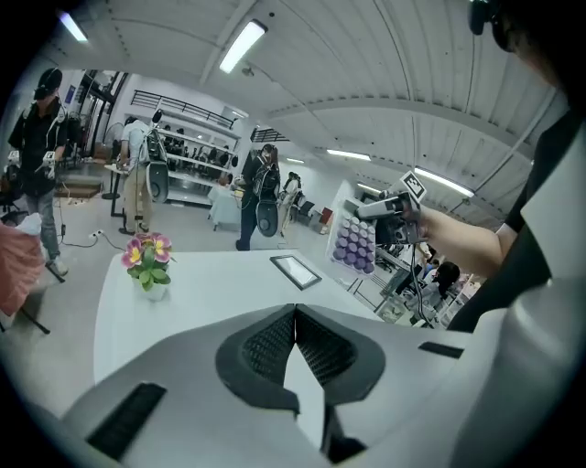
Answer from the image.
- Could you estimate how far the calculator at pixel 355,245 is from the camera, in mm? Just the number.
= 220
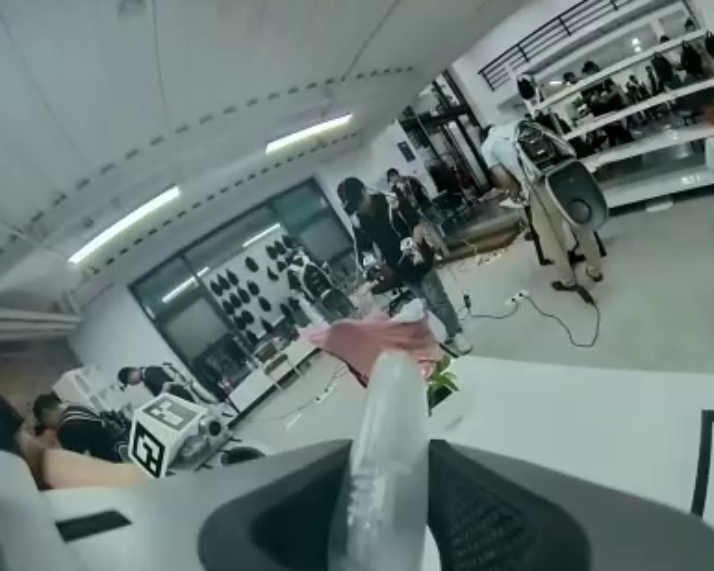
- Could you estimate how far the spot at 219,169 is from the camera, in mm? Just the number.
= 3541
